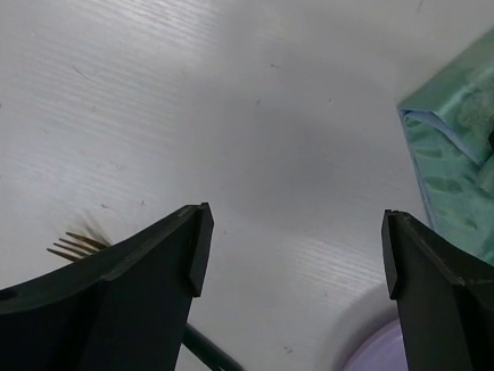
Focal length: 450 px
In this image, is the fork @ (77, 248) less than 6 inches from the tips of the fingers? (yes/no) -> No
